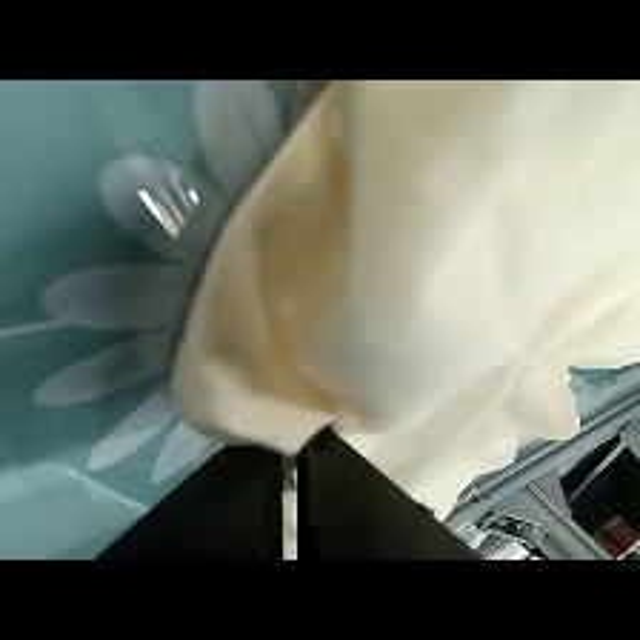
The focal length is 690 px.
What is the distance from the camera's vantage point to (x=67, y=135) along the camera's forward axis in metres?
0.10

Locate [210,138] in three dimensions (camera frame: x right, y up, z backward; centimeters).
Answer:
(-1.5, 3.2, -11.3)

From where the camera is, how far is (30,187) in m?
0.10

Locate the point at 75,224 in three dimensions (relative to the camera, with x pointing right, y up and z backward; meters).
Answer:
(-0.035, 0.017, -0.109)

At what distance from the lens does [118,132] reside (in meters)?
0.10

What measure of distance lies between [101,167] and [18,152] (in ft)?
0.04

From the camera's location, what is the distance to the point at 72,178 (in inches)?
4.07

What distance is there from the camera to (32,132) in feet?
0.31

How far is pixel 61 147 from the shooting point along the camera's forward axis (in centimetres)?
9.9

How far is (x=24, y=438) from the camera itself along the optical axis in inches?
5.29

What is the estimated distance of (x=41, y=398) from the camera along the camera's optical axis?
5.10 inches

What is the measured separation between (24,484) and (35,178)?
73 mm

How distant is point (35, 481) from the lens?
14.6 cm

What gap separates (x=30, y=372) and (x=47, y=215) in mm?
33

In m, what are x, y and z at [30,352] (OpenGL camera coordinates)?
(-0.047, -0.004, -0.121)
